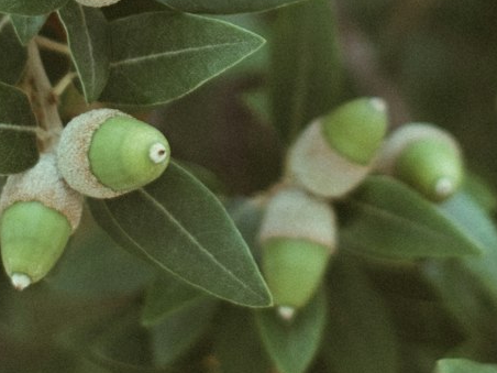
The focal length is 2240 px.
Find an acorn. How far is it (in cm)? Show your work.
Location: (36, 220)
Opposite edges: (21, 291), (64, 132)
Apparent size = √((64 − 21)² + (291 − 132)²) = 165 px
Actual size ≈ 2.4 cm
Depth = focal length × actual size / apparent size = 2240 × 2.4 / 165 = 32.6 cm
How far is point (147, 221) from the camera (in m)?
0.343
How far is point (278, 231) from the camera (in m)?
0.383
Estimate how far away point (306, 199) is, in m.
0.388
